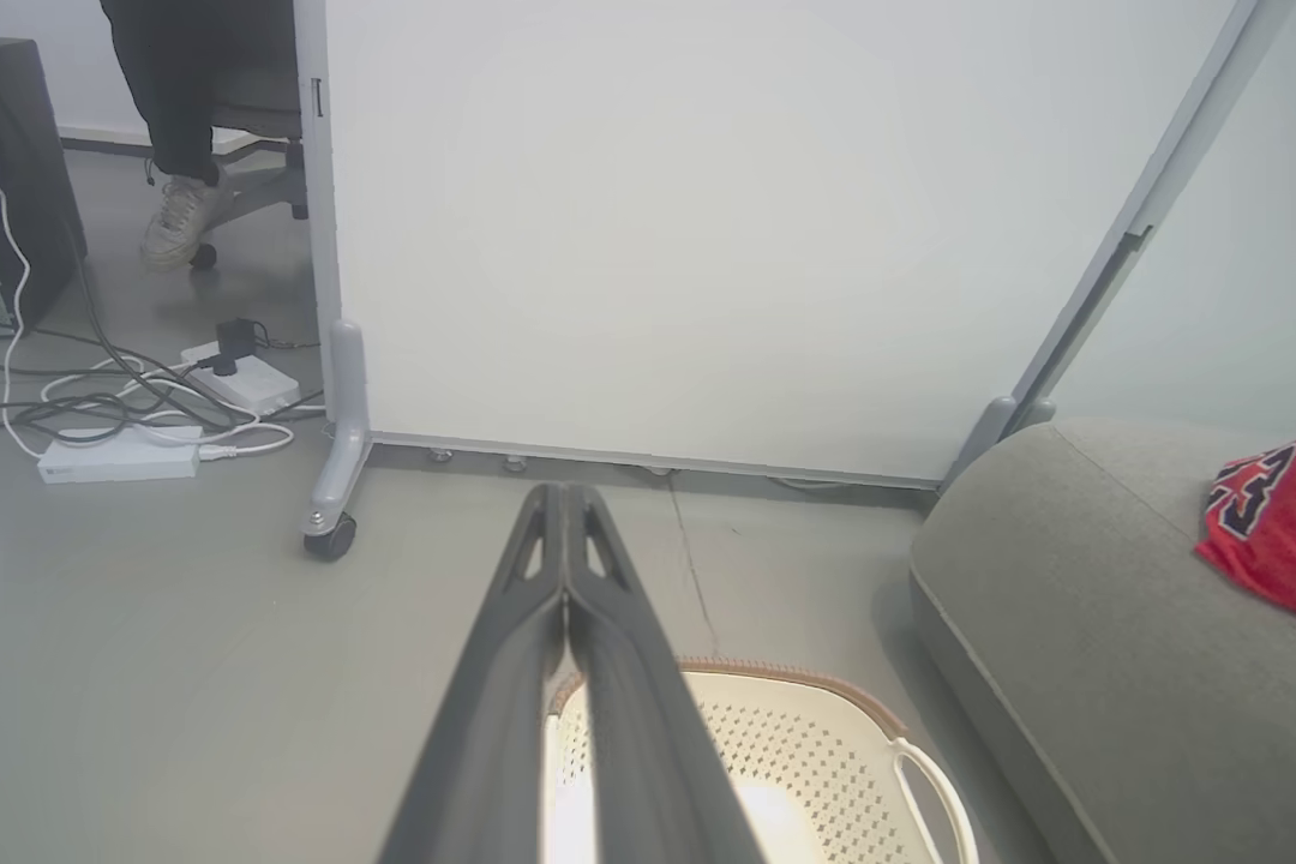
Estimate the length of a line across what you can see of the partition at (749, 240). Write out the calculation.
Physical span ≈ 98.0 cm
Edges: (336, 240), (1102, 240)
Span in the image = 1102 - 336 = 766 px
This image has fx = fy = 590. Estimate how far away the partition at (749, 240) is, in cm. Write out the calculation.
Distance from the camera = focal length * physical span / span in the image = 590 * 98.0 / 766 = 75.5 cm
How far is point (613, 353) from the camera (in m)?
0.80
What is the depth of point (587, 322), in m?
0.77
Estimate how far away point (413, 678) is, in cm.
63.4
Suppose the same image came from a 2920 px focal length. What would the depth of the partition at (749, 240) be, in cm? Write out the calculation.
Distance from the camera = focal length * physical span / span in the image = 2920 * 98.0 / 766 = 373.6 cm
